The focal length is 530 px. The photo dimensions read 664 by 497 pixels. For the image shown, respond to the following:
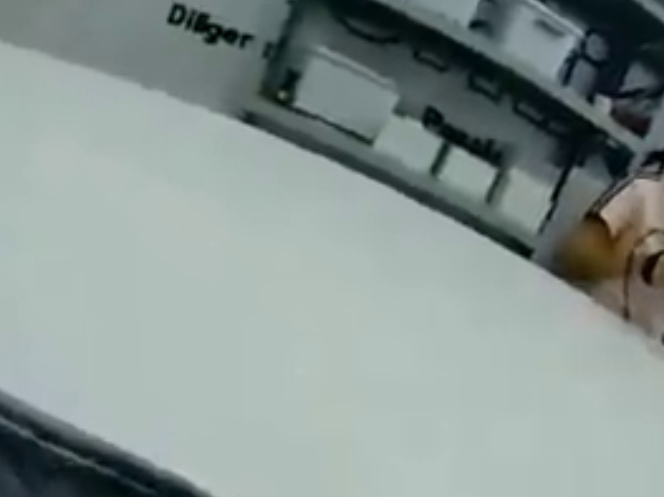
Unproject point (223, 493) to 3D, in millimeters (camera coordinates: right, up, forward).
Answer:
(-30, -68, 136)

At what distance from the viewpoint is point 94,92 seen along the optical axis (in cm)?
59.9

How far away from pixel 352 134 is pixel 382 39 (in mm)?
643

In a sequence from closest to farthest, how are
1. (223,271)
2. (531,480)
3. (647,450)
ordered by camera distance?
(531,480) < (223,271) < (647,450)

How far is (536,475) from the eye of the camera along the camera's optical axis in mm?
227

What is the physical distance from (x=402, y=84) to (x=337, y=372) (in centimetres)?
239.7

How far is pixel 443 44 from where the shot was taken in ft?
7.825

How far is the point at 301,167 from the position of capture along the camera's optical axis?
2.210 feet

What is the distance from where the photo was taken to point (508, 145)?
2536mm

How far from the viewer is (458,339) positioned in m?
0.348

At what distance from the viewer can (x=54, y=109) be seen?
0.451 meters

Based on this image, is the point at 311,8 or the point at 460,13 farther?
the point at 311,8

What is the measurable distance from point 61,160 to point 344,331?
221mm

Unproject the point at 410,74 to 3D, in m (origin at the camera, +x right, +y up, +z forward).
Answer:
(0.383, 0.831, 2.439)

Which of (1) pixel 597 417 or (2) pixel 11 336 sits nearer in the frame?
(2) pixel 11 336

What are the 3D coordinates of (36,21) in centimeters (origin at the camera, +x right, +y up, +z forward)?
(-141.6, 120.2, 221.7)

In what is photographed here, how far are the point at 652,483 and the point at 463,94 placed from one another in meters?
2.394

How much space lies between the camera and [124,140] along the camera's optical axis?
0.441 m

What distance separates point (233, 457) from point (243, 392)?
3.7 centimetres

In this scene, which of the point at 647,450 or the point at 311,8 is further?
the point at 311,8

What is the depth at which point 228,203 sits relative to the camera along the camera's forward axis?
39.3 centimetres

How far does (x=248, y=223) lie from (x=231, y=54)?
7.446 feet

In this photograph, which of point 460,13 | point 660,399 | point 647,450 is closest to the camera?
point 647,450
